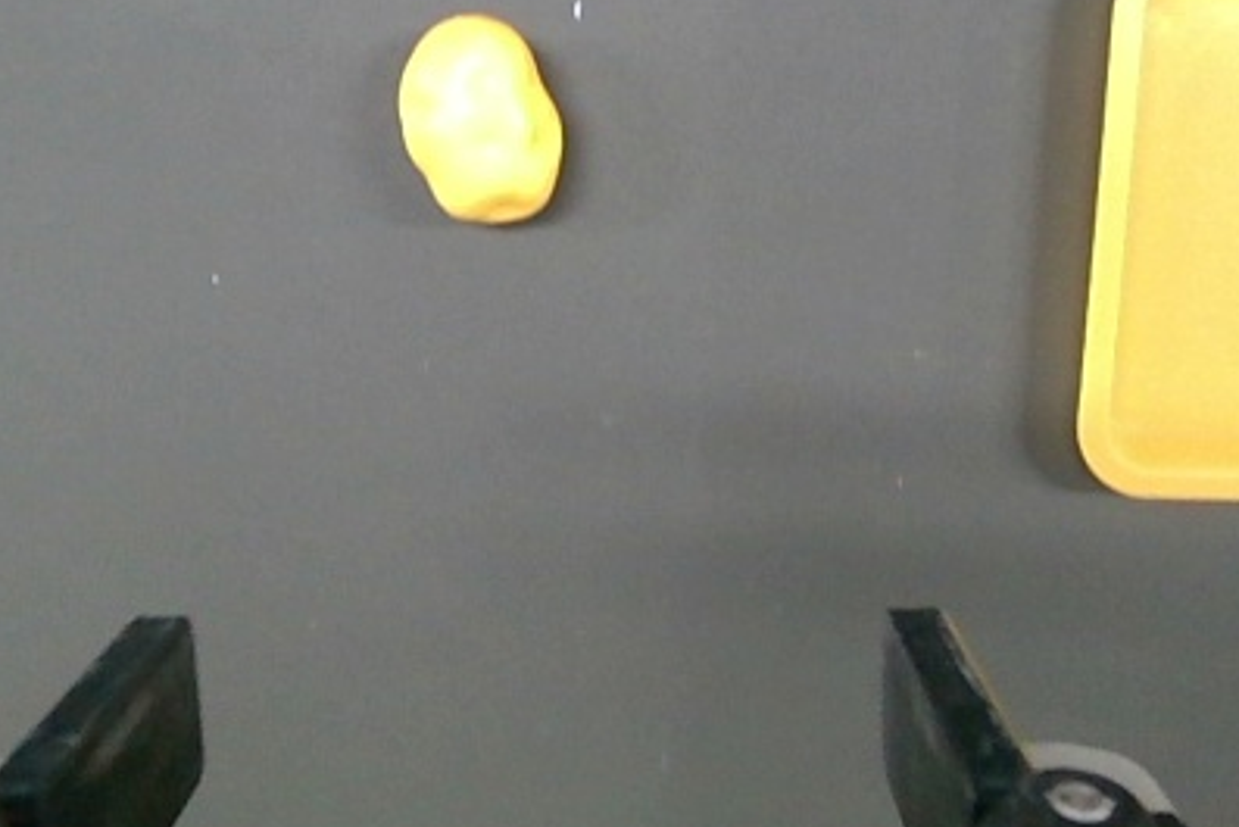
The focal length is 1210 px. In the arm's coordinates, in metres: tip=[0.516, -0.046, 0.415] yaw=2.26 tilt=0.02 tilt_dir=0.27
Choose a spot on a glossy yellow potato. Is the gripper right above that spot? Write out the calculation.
Glossy yellow potato: at (482, 129)
Spot straight below the gripper: (609, 271)
Offset right in the image ≈ -0.052 m
Offset up in the image ≈ 0.070 m
Image right, in the arm's axes = (cos(yaw), sin(yaw)) = (cos(2.26), sin(2.26)) = (-0.636, 0.772)
Image up, in the arm's axes = (-sin(yaw), cos(yaw)) = (-0.772, -0.636)
Move = offset right * image right + offset up * image up = -0.052 * (-0.636, 0.772) + 0.070 * (-0.772, -0.636) = (-0.021, -0.085) m
Target = tip + move = (0.516, -0.046) + (-0.021, -0.085) = (0.495, -0.131) m
Length of the move = sqrt((-0.021)^2 + (-0.085)^2) = 0.088 m
Lined up (within 0.02 m)? 0.088 >= 0.02, so no
